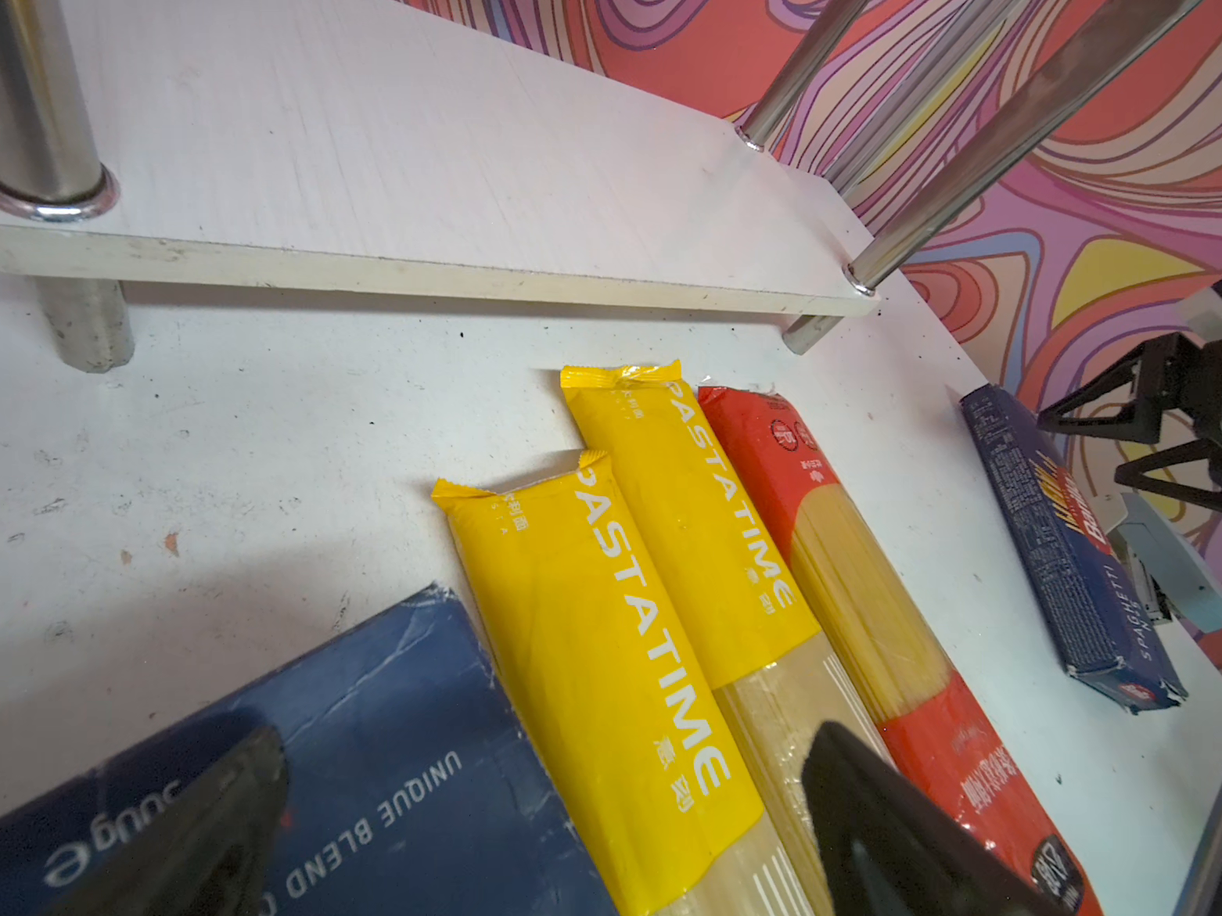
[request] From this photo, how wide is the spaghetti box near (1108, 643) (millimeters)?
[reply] ~71 millimeters
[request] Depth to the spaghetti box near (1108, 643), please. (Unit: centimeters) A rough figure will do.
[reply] ~36 centimeters
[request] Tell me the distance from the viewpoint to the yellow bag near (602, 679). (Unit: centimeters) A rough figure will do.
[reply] ~19 centimeters
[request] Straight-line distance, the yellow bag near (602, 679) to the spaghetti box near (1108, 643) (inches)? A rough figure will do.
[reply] ~16 inches
